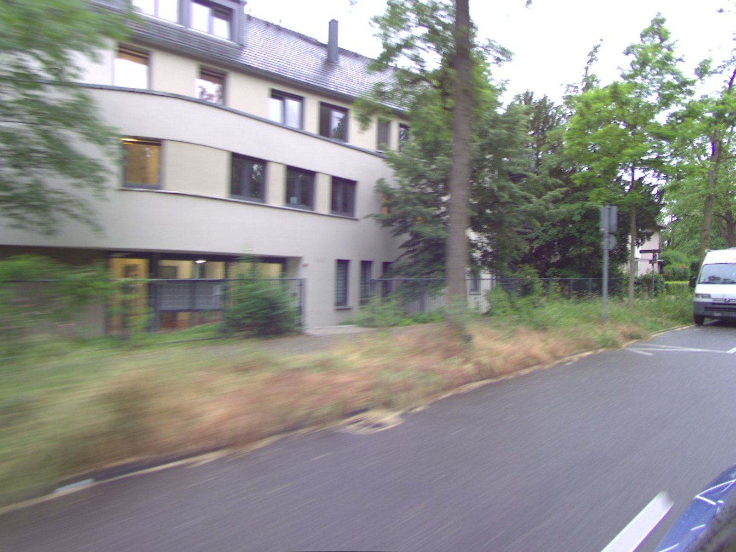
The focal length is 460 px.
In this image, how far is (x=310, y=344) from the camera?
28.8ft

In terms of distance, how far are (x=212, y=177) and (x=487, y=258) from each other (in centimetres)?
1010

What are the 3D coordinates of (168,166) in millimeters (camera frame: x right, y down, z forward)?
(-5337, -2800, 11877)

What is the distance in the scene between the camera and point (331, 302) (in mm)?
15999

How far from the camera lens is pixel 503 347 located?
804cm

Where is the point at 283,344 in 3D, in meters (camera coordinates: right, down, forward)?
(-1.64, 1.27, 8.74)

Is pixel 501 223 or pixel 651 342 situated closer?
pixel 651 342

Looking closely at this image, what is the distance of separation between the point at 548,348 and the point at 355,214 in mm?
9788

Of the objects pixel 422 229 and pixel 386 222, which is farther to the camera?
pixel 386 222

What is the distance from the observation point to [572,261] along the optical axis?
83.0ft

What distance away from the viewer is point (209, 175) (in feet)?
41.1

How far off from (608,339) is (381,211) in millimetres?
9664

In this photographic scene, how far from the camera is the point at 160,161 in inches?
474

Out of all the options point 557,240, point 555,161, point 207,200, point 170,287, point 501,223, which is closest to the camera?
point 207,200

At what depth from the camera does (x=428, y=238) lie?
1459cm

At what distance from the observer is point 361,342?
7875mm

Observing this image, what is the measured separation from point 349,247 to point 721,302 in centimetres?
1199

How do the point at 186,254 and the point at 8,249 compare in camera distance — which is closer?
the point at 8,249

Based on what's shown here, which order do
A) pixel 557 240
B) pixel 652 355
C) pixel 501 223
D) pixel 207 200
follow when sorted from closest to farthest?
1. pixel 652 355
2. pixel 207 200
3. pixel 501 223
4. pixel 557 240

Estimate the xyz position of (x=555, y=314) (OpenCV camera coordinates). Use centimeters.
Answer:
(381, 75, 955)

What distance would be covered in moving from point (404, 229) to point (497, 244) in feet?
10.7

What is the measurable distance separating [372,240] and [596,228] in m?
11.8

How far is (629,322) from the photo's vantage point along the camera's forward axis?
1158 centimetres
